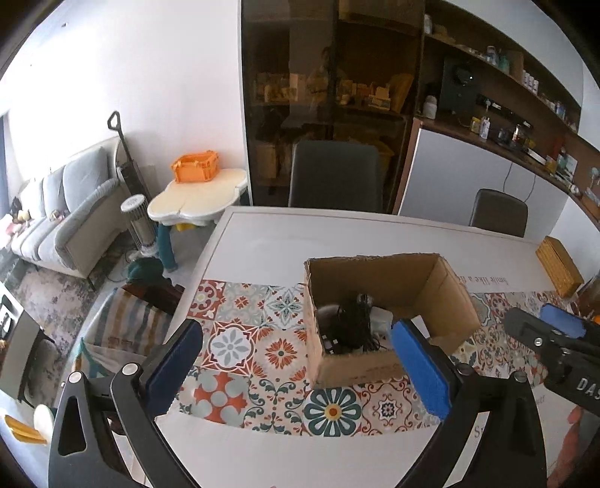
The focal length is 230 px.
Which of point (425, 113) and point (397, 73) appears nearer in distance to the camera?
point (397, 73)

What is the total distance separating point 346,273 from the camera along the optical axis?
34.3 cm

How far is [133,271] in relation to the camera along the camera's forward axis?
1.359 feet

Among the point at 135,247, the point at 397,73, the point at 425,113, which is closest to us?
the point at 397,73

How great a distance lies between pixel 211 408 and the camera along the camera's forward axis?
292 mm

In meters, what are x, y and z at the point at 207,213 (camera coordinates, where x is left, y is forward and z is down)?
(0.466, 1.117, -0.218)

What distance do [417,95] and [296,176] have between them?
0.740m

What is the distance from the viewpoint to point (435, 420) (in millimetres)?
263

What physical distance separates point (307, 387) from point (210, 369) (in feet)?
0.548

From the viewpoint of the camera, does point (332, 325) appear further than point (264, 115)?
No

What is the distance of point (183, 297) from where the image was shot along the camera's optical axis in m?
0.449

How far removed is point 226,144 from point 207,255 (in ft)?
3.909

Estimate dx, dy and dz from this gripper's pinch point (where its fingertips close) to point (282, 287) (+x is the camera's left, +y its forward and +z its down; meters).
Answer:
(0.031, 0.349, 0.033)

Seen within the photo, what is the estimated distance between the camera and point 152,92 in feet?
3.625

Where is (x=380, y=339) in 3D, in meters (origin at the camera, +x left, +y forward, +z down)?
(-0.135, 0.344, 0.138)

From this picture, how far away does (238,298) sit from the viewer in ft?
1.490

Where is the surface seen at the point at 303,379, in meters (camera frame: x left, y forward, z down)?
(-0.010, 0.340, 0.203)

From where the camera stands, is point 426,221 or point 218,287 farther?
point 426,221

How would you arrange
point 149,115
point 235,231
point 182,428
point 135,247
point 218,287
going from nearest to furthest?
point 182,428, point 218,287, point 235,231, point 149,115, point 135,247

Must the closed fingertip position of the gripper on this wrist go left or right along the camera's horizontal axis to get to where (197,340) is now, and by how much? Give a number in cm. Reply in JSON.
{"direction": "left", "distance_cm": 5.0}

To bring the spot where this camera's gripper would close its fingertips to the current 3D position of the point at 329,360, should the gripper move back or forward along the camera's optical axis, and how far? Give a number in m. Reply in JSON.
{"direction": "forward", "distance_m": 0.093}

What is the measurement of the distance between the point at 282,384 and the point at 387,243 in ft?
1.440

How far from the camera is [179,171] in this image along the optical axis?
4.357 feet

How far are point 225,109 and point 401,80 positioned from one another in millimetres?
1079

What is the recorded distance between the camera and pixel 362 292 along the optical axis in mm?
379

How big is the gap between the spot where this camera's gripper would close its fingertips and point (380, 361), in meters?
0.177

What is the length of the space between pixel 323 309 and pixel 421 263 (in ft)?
0.598
